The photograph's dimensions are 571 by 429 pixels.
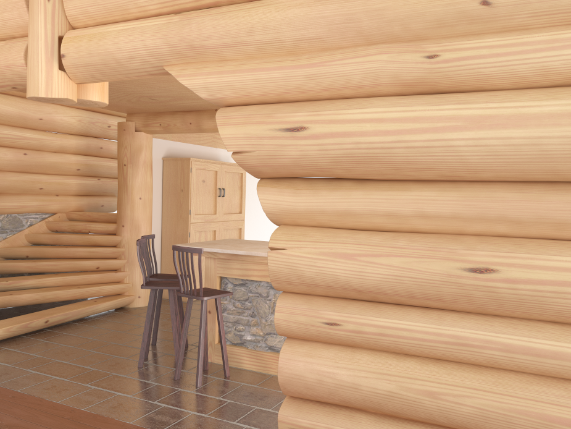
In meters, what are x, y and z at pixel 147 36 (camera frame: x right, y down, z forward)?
(-1.03, -1.33, 4.10)

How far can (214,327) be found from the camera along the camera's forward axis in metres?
5.90

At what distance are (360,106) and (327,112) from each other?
8.2 inches

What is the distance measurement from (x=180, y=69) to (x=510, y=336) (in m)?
2.86

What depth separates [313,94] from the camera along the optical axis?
11.9 ft

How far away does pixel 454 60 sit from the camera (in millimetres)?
3142

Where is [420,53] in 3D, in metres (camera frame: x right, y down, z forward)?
(0.80, -0.95, 3.24)

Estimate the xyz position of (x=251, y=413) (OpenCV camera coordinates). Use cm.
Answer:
(-29, 167, 458)

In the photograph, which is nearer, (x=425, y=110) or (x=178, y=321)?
(x=425, y=110)

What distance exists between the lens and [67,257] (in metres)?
8.38

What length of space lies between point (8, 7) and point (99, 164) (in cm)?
494

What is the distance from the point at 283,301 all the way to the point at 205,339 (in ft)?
7.17

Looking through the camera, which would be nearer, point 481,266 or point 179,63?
point 481,266

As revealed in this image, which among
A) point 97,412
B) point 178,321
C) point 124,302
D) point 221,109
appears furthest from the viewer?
point 124,302

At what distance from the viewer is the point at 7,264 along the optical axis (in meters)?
7.68

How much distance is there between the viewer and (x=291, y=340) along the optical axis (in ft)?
12.1

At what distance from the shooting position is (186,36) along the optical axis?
394 cm

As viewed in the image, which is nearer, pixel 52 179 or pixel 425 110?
pixel 425 110

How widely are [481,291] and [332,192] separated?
1100 millimetres

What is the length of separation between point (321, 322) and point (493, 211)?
4.09 ft

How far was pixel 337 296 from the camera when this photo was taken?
3.57m

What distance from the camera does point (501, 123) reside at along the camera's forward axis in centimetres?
295

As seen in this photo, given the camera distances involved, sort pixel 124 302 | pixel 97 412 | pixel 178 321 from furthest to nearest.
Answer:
pixel 124 302 > pixel 178 321 > pixel 97 412
